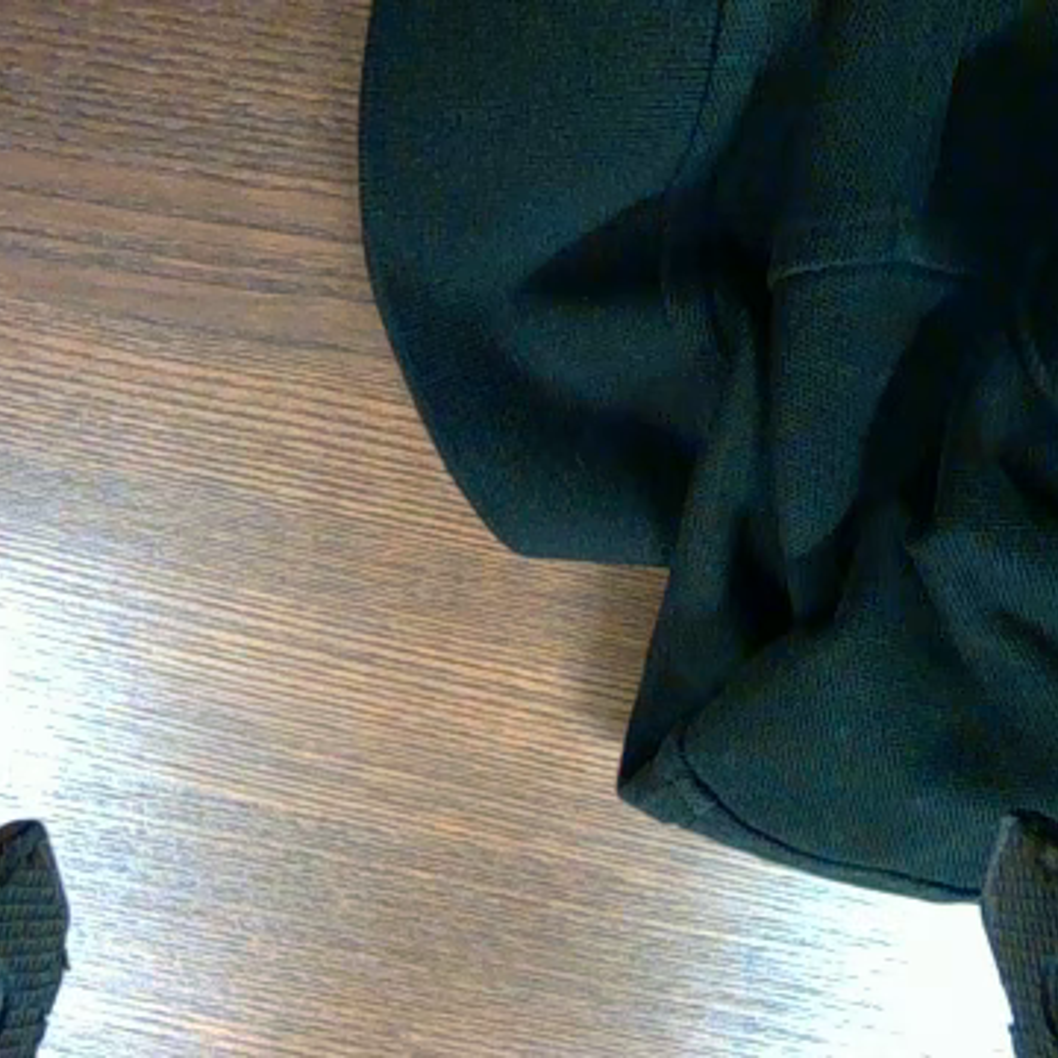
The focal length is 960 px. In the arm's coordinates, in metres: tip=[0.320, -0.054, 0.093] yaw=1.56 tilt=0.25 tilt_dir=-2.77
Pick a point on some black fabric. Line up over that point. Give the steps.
Black fabric: pixel (924, 310)
Where the gripper would land: (574, 583)
Gap right in the picture ≈ 0.055 m
Gap up in the picture ≈ 0.056 m
Picture right, in the arm's axes = (cos(yaw), sin(yaw)) = (cos(1.56), sin(1.56)) = (0.011, 1.000)
Picture up, in the arm's axes = (-sin(yaw), cos(yaw)) = (-1.000, 0.011)
Move = gap right × picture right + gap up × picture up = 0.055 × (0.011, 1.000) + 0.056 × (-1.000, 0.011) = (-0.055, 0.056) m
New position = tip + move = (0.320, -0.054) + (-0.055, 0.056) = (0.265, 0.002) m
Distance to move = √((-0.055)² + 0.056²) = 0.078 m
Lined up to begin with (within 0.02 m)? 0.078 ≥ 0.02, so no
